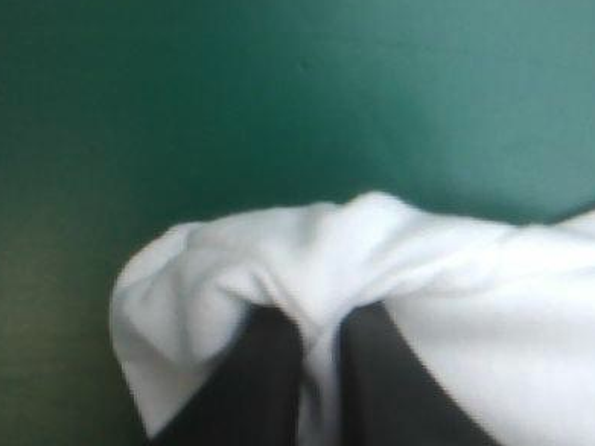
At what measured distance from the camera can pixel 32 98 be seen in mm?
158

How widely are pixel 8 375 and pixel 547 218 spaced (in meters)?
0.12

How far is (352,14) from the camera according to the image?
15.0 cm

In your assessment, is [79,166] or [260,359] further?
[79,166]

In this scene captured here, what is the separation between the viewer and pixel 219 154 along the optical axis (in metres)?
0.15

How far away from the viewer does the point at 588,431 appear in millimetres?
135

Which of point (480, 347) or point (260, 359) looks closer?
point (260, 359)

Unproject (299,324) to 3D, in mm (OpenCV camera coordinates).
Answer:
(0, 14, 105)

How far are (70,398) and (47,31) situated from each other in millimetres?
77

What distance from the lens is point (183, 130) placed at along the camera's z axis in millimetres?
156

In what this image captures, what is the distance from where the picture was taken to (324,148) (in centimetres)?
15.3

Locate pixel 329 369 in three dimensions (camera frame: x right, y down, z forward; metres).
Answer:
(0.005, 0.021, 0.112)

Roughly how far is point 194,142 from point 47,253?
39 mm

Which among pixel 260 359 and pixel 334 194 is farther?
pixel 334 194

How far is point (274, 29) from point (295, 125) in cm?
2.0

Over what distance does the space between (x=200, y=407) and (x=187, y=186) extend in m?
0.08

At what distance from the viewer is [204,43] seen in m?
0.15

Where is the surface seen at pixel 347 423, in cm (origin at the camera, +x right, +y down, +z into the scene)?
(0.6, 2.5, 9.7)

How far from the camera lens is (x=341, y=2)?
15.0 centimetres

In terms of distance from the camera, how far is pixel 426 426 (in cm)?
8.0
